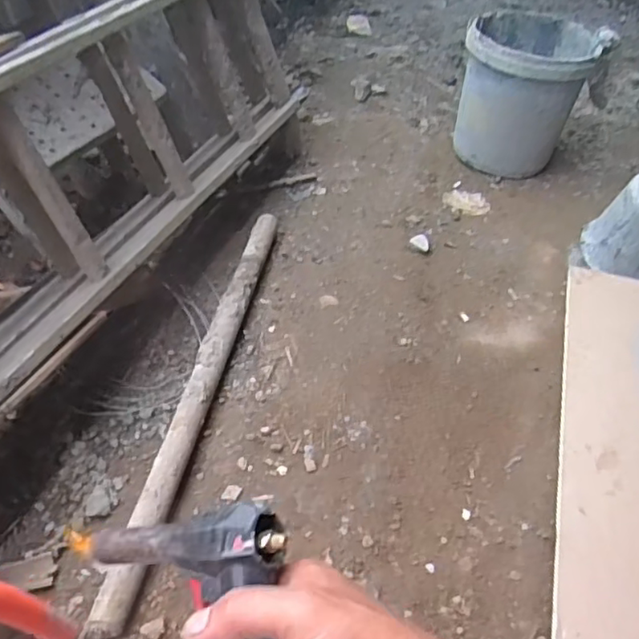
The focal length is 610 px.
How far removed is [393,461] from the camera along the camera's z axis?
0.982 metres

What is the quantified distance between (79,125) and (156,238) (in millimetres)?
308

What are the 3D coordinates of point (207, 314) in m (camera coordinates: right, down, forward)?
(-0.218, -0.010, 1.182)

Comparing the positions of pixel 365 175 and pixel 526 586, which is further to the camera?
pixel 365 175

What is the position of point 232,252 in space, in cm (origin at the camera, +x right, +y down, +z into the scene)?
(-18.6, -14.3, 129.4)

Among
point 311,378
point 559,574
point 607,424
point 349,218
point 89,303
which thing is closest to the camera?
point 559,574

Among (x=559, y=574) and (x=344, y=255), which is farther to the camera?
(x=344, y=255)

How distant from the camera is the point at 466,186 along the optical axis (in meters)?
1.490

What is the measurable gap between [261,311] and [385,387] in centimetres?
29.4

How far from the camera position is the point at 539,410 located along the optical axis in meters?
1.038

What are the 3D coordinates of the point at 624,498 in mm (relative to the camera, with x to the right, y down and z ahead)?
(353, 206, 700)

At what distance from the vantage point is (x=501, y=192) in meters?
1.472

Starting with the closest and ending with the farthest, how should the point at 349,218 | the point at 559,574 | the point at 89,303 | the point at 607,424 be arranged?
the point at 559,574 → the point at 607,424 → the point at 89,303 → the point at 349,218

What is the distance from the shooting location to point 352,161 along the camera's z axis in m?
1.557

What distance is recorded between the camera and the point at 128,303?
46.39 inches

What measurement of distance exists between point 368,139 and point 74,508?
1.146 meters

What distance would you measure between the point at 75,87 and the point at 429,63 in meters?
1.133

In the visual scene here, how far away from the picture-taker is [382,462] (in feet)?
3.223

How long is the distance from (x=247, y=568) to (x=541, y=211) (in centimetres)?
128.0

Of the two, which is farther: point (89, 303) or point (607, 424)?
point (89, 303)

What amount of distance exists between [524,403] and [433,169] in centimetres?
72.4

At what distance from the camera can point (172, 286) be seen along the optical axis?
120.5 centimetres

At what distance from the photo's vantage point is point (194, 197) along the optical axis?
3.978ft
